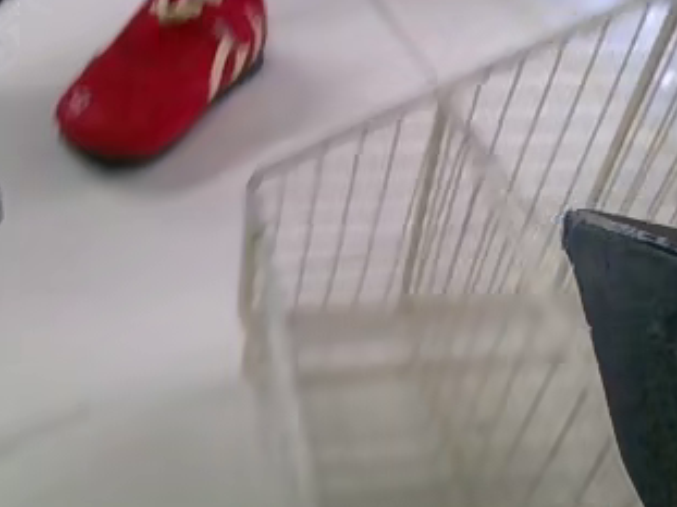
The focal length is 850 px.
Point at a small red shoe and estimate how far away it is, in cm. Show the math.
Position in the image: (192, 42)
Endpoints: (129, 23), (210, 105)
Size in pixels = √((210 - 129)² + (105 - 23)²) = 115 px
Real size ≈ 6.5 cm
Distance = focal length · real size / size in pixels = 850 · 6.5 / 115 = 48.0 cm
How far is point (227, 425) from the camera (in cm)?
33.6
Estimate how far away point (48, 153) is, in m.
0.47
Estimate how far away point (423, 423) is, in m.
0.33
